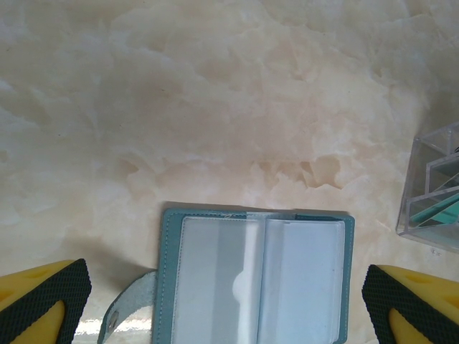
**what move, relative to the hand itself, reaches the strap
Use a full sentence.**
From the current fingertip position, the strap is reached by moving 53 millimeters to the left, 69 millimeters down and 51 millimeters forward.

